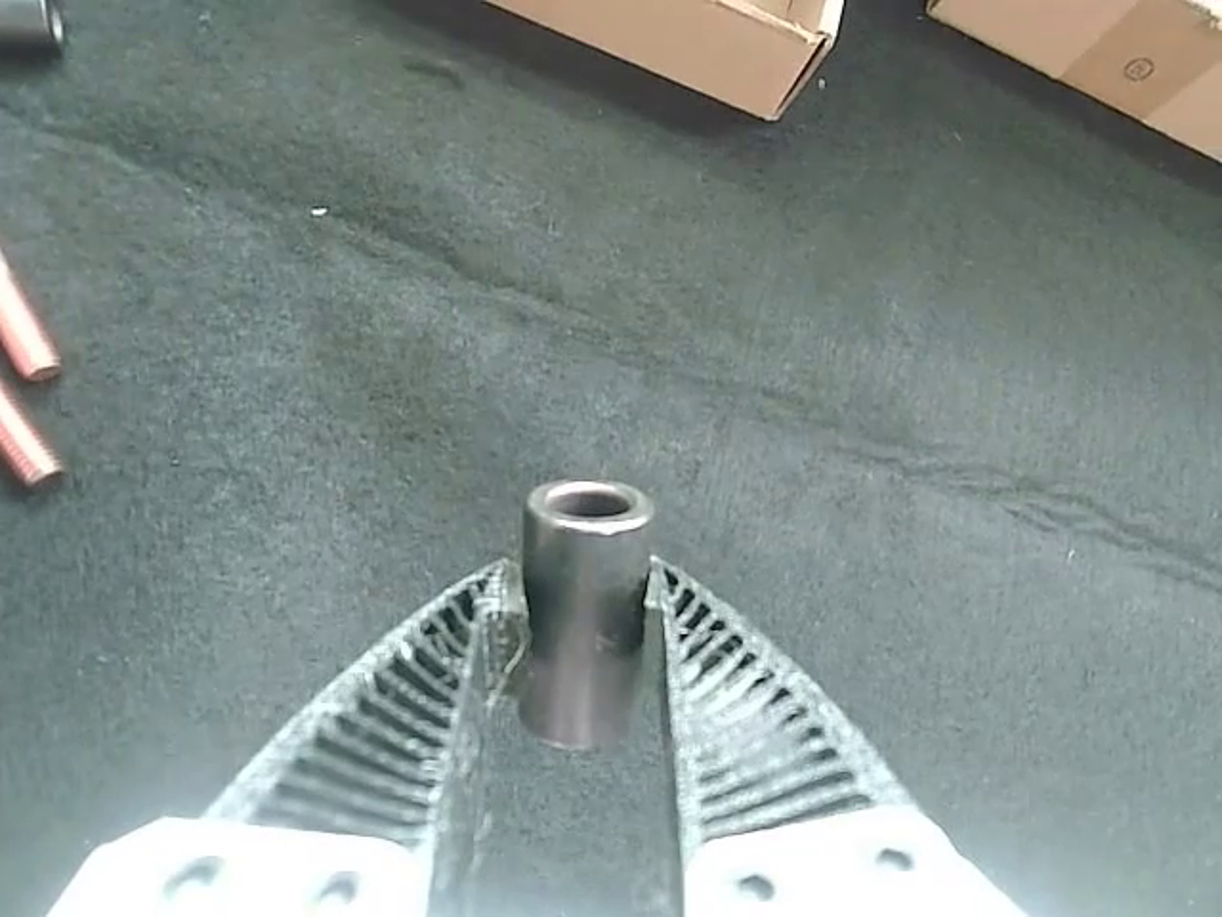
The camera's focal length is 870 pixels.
The upright sleeve at pixel 587,639 lies at roughly 4.7 inches from the camera.
Lengthwise, the upright sleeve at pixel 587,639 comes in at around 1.5 inches.
A gripper closing on the upright sleeve at pixel 587,639 needs an opening of about 0.6 inches.
